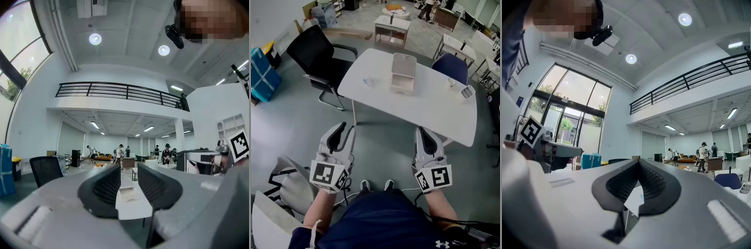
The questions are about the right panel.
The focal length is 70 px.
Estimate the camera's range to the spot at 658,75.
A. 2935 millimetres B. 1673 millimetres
A. 2935 millimetres
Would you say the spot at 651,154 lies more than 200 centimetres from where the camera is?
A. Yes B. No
A. Yes
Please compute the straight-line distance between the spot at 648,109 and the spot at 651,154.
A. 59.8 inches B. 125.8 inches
B. 125.8 inches
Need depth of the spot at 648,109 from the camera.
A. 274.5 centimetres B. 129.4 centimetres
A. 274.5 centimetres
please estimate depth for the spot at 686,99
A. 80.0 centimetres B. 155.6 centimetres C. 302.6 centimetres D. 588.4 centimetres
B. 155.6 centimetres
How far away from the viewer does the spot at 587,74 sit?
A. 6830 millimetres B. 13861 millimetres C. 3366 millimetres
C. 3366 millimetres
